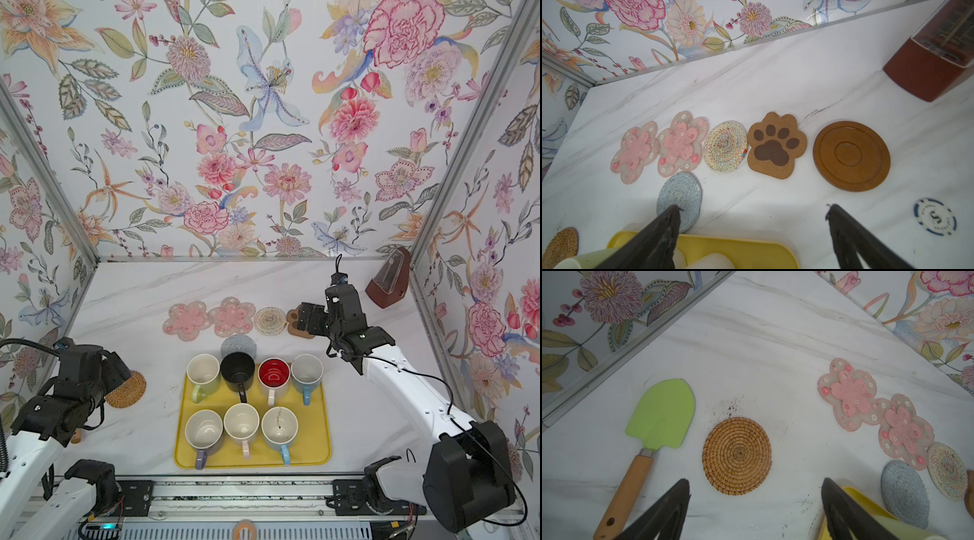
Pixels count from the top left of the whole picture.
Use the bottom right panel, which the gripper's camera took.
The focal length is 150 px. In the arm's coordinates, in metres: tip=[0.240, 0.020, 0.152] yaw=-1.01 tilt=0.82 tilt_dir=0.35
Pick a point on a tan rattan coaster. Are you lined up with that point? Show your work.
Tan rattan coaster: pixel (737, 456)
Where the gripper would land, going straight down: (733, 470)
Error right in the picture ≈ 0.006 m
Error up in the picture ≈ 0.020 m
Picture right, in the arm's axes = (cos(yaw), sin(yaw)) = (cos(-1.01), sin(-1.01)) = (0.532, -0.847)
Picture up, in the arm's axes = (-sin(yaw), cos(yaw)) = (0.847, 0.532)
Move = error right × picture right + error up × picture up = 0.006 × (0.532, -0.847) + 0.020 × (0.847, 0.532) = (0.020, 0.006) m
New position = tip + move = (0.240, 0.020) + (0.020, 0.006) = (0.260, 0.026) m
Length of the move = √(0.020² + 0.006²) = 0.021 m
Lined up (within 0.02 m)? 0.021 ≥ 0.02, so no
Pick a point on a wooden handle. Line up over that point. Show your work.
Wooden handle: pixel (630, 489)
Where the gripper would land, going straight down: (733, 470)
Error right in the picture ≈ -0.118 m
Error up in the picture ≈ -0.015 m
Picture right, in the arm's axes = (cos(yaw), sin(yaw)) = (cos(-1.01), sin(-1.01)) = (0.532, -0.847)
Picture up, in the arm's axes = (-sin(yaw), cos(yaw)) = (0.847, 0.532)
Move = error right × picture right + error up × picture up = -0.118 × (0.532, -0.847) + (-0.015) × (0.847, 0.532) = (-0.075, 0.092) m
New position = tip + move = (0.240, 0.020) + (-0.075, 0.092) = (0.165, 0.112) m
Length of the move = √((-0.075)² + 0.092²) = 0.119 m
Lined up to begin with (within 0.02 m)? 0.119 ≥ 0.02, so no
